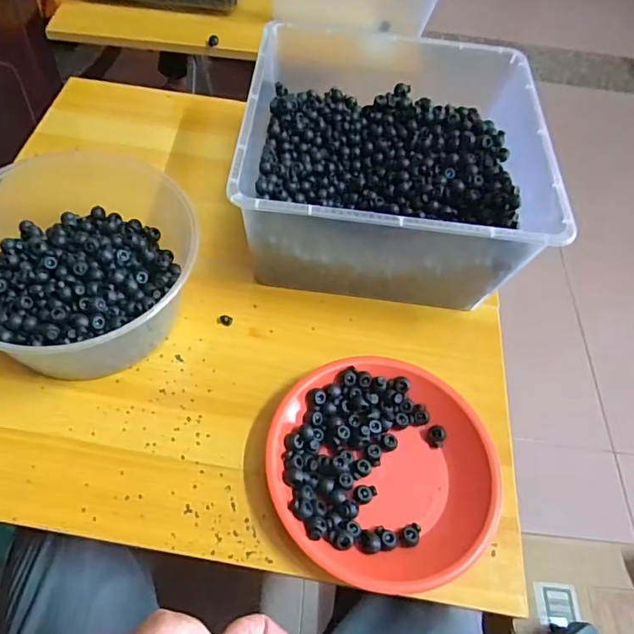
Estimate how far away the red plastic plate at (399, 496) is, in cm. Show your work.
Endpoints: (384, 357), (384, 594)
Actual size ≈ 21.1 cm
Size in the image = 594 - 357 = 237 px
Focal length ≈ 510 px
Depth = focal length × actual size / size in the image = 510 × 21.1 / 237 = 45.4 cm
